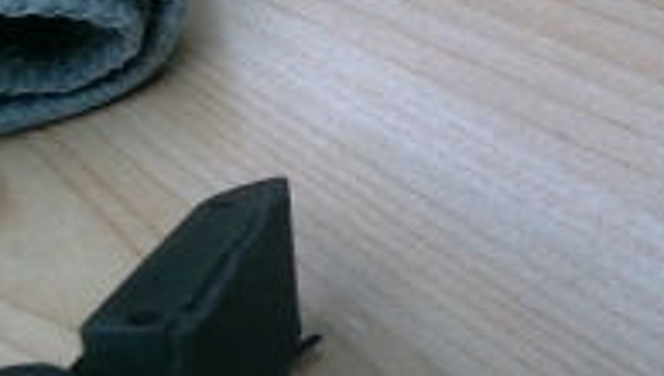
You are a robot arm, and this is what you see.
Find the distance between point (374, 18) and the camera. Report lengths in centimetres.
13.8
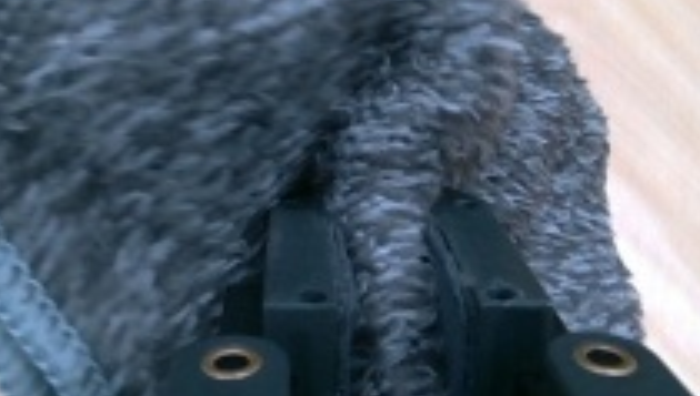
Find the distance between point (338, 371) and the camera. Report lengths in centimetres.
7.5
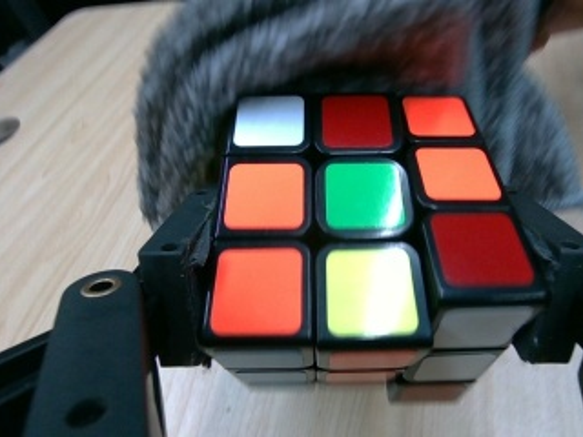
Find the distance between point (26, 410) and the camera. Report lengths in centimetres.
6.7
